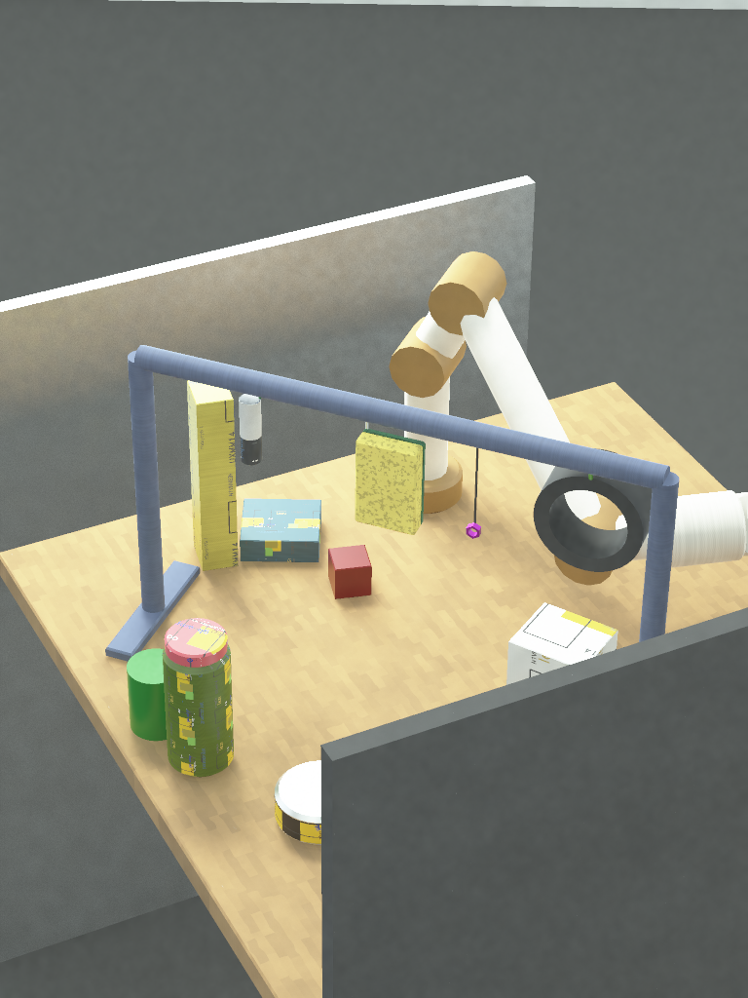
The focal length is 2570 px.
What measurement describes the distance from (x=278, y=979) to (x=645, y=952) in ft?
1.049

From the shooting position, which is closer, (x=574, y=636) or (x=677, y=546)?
(x=574, y=636)

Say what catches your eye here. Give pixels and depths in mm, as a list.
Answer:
- cylinder [147, 695]: 2462 mm

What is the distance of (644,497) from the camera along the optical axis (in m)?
2.364

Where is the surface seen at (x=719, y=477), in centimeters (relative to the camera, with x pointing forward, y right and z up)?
(430.2, 57.7, 3.7)

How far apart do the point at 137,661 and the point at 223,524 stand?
0.830 ft

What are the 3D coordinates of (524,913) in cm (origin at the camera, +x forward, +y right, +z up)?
(209.8, 12.3, -33.8)

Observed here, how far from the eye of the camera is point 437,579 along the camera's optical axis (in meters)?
2.707

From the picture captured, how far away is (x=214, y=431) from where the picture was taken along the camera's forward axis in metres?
2.616

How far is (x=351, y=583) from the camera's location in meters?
2.668

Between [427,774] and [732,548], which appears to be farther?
[732,548]

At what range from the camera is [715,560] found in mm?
2591

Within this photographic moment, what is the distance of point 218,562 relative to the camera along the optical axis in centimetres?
271.3

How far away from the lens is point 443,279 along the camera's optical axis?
263.7 cm

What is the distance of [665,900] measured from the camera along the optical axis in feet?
7.136

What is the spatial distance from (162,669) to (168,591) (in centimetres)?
20.8

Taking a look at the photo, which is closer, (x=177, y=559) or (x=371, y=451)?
(x=371, y=451)

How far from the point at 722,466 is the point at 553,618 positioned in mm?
2061
